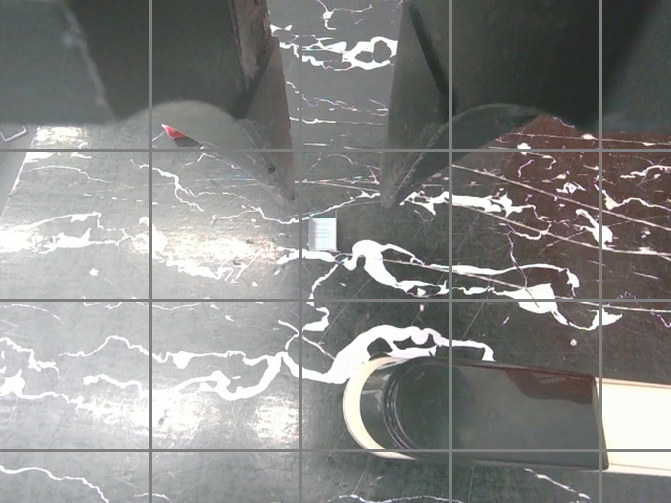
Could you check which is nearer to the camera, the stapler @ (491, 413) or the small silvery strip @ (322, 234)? The stapler.
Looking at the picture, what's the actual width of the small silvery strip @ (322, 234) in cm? Approx. 1.4 cm.
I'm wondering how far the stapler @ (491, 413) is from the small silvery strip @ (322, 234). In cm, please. Approx. 10.9 cm.
